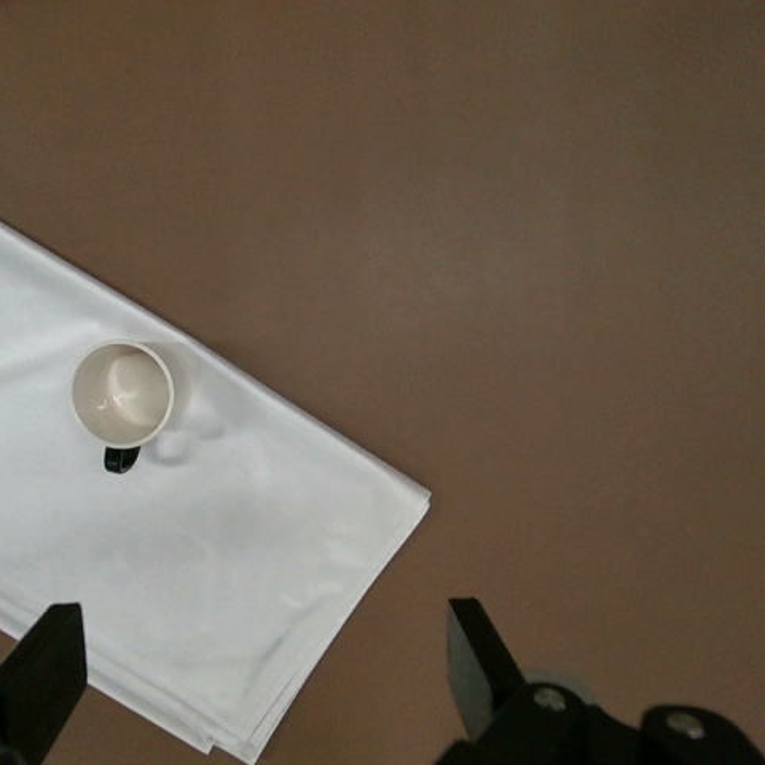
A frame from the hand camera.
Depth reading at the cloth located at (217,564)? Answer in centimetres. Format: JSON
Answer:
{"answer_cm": 53.9}
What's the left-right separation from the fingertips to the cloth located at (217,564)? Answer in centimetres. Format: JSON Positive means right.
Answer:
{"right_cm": -6.5}
